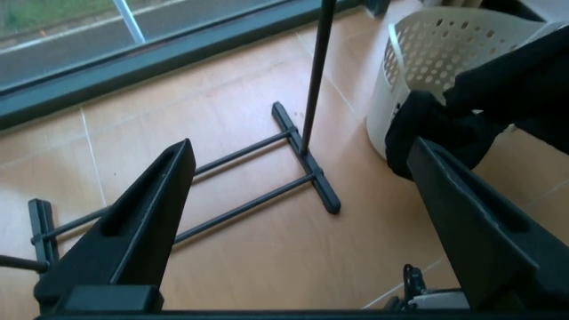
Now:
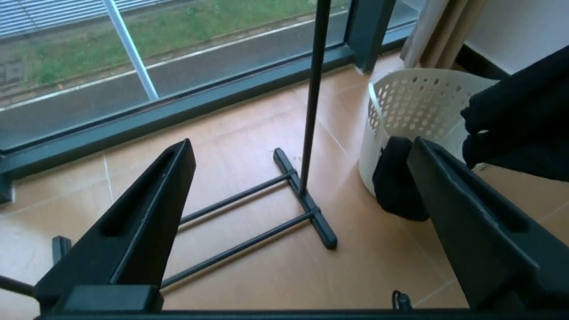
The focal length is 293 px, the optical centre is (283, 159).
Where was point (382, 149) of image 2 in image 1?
[399, 106]
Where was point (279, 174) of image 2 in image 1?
[278, 132]
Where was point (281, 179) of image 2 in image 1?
[280, 137]
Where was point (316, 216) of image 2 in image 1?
[319, 178]
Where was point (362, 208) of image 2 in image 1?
[368, 170]
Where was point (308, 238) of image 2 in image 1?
[309, 202]
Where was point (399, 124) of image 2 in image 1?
[414, 76]
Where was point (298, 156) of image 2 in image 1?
[299, 111]
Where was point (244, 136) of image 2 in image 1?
[239, 88]
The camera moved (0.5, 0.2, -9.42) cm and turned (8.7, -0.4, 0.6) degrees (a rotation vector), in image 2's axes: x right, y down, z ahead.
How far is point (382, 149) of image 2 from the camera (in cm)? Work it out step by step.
Match in image 1: (399, 106)
Lens distortion: small
Corrected for the turn = (399, 106) rotated by (-8.7, 0.4, -0.6) degrees = (399, 150)
Parallax in x = 399 - 382 = 17 px
Pixels from centre = 399 - 283 = 116 px
Depth = (focal length × move right - pixels from centre × move ahead) / parallax = (293 × 0.5 - 116 × (-9.42)) / 17 = (146.5 - (-1092.72)) / 17 = 1239.22 / 17 = 72.9 cm
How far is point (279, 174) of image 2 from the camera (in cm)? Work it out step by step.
Match in image 1: (278, 132)
Lens distortion: small
Corrected for the turn = (278, 132) rotated by (-8.7, 0.4, -0.6) degrees = (280, 177)
Parallax in y = 177 - 174 = 3 px, too small to triangulate
Estimated depth ≈ 99.1 cm
